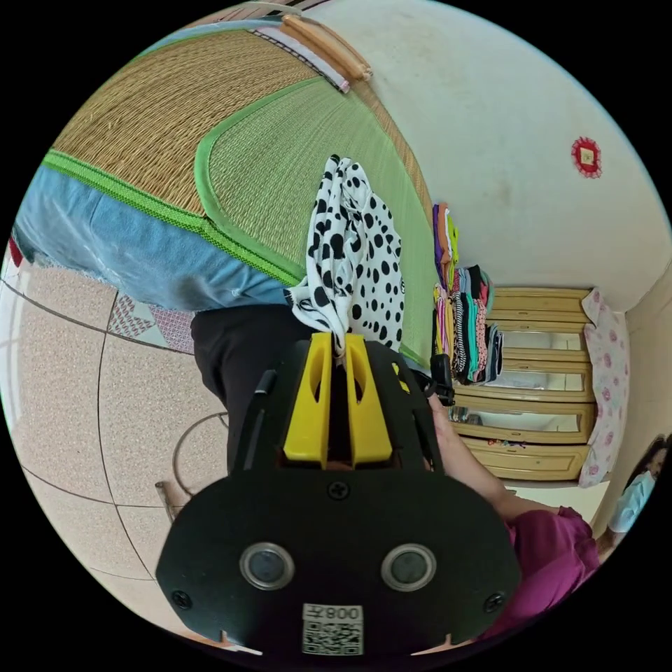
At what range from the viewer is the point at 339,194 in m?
0.340

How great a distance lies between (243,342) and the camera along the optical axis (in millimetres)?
295

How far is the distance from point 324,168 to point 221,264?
13.27 inches

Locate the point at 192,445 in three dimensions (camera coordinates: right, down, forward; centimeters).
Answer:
(-78.4, 56.5, 79.4)

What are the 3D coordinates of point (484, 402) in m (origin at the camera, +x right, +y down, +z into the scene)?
(1.874, 0.795, 2.028)

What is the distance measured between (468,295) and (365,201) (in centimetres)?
108.2

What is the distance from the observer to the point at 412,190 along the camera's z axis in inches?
36.16

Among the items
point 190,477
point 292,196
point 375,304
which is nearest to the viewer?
point 292,196

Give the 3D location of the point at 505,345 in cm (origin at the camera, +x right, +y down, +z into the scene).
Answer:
(216.2, 6.3, 200.4)

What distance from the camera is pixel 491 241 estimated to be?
1517mm

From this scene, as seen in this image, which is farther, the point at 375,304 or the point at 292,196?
the point at 375,304

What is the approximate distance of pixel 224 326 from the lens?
32.5 cm

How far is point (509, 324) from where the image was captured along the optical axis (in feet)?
6.495

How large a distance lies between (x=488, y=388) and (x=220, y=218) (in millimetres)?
2881

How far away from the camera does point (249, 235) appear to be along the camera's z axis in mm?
229

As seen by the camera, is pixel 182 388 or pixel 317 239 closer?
pixel 317 239

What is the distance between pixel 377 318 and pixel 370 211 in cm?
27.0

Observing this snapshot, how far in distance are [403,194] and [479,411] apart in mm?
2567

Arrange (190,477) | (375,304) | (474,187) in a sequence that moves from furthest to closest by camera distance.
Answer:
(474,187) > (190,477) > (375,304)

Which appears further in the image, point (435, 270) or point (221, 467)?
point (435, 270)

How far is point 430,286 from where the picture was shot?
3.755 feet

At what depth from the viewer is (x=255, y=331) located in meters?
0.301

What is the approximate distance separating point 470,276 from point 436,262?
38.38 inches
